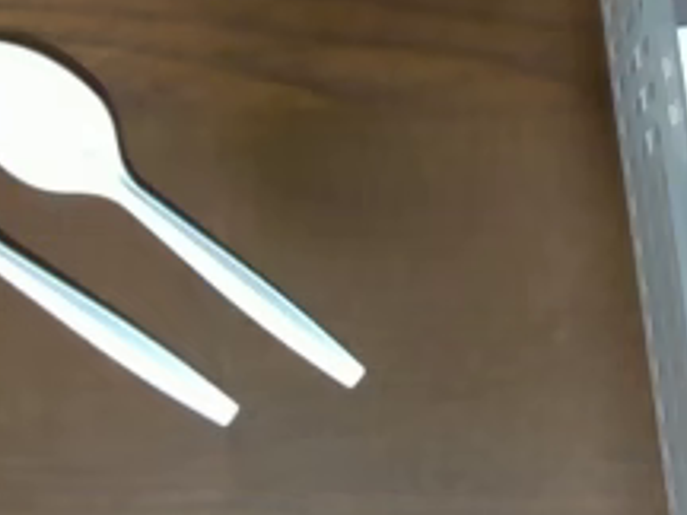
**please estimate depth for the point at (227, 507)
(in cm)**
I'd say 33.7 centimeters.

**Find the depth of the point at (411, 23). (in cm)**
Approximately 35.8 centimeters.

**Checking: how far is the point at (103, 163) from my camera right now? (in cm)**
34.8 centimeters from the camera.

